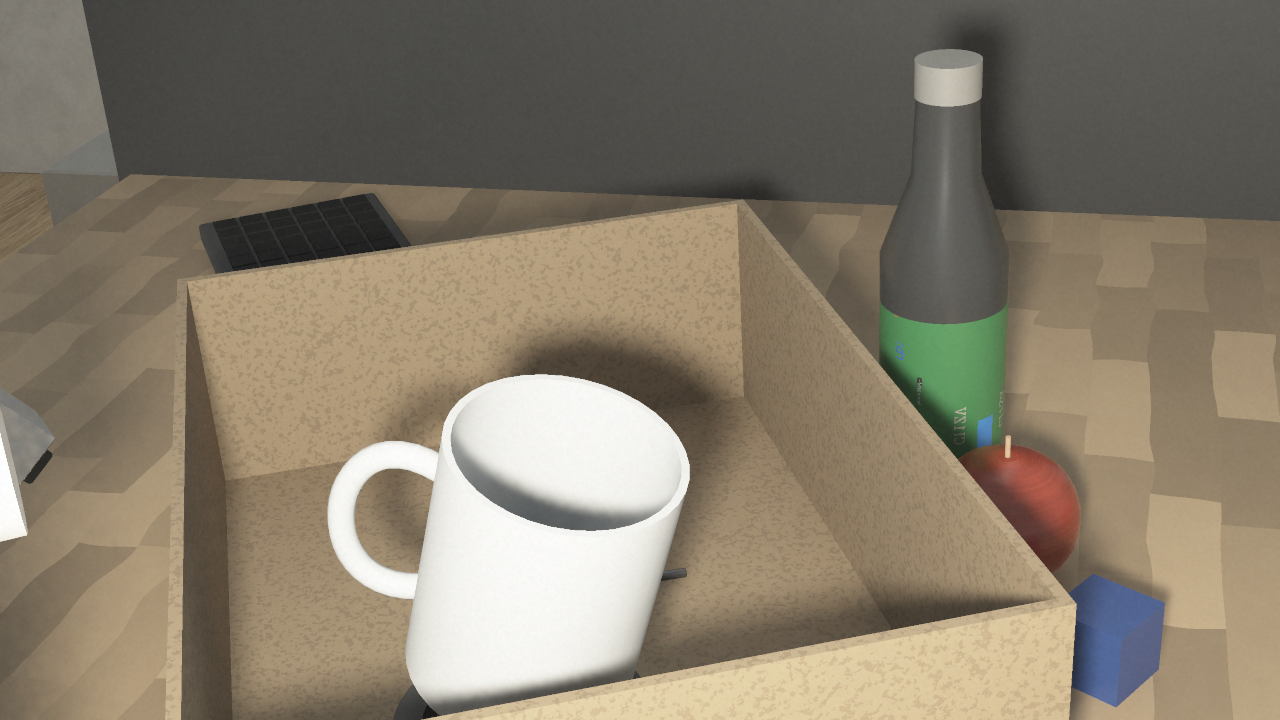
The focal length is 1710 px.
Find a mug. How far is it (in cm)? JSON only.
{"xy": [514, 572], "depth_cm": 57.7}
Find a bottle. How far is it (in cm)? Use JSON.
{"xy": [947, 265], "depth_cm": 77.4}
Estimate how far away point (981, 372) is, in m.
0.799
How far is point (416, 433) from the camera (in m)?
0.935
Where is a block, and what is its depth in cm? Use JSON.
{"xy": [1114, 639], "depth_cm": 69.9}
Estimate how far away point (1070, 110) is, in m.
1.164
